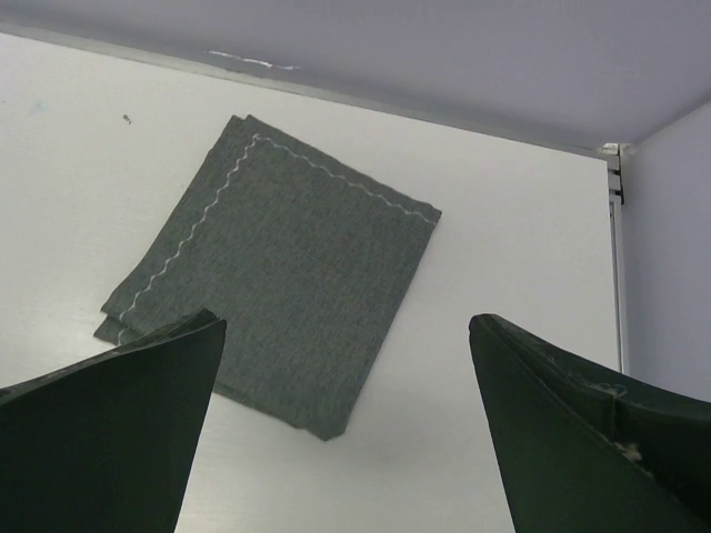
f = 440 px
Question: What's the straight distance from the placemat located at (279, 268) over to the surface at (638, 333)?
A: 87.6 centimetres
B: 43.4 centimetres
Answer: B

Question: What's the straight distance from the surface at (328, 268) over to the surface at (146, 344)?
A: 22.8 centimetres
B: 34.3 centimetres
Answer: B

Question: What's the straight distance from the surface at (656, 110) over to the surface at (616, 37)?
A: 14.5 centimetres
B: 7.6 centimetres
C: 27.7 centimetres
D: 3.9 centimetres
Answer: A

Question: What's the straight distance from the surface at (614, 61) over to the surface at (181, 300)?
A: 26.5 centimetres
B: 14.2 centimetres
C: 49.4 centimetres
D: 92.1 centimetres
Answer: C

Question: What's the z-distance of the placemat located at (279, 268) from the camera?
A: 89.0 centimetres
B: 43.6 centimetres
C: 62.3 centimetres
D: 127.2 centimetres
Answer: B

